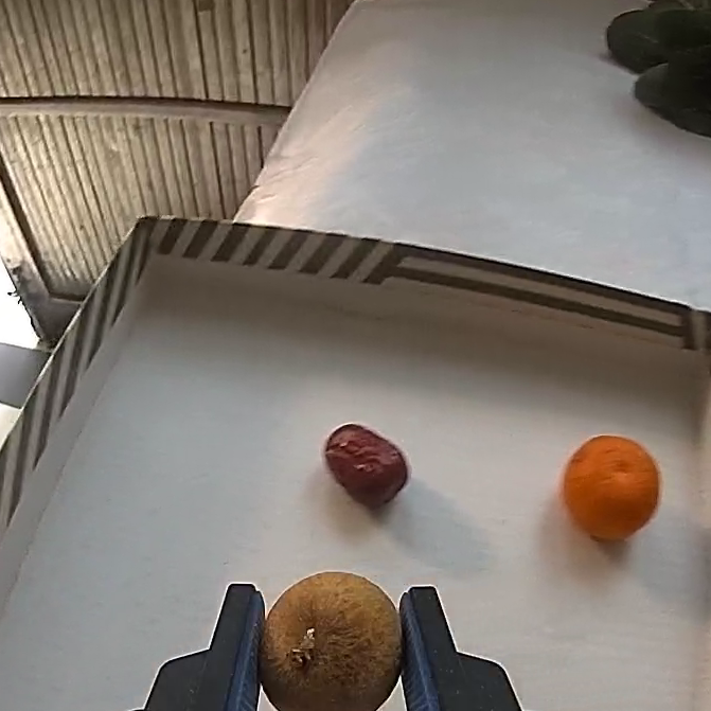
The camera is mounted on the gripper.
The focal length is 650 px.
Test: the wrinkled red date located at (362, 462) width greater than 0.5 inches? Yes.
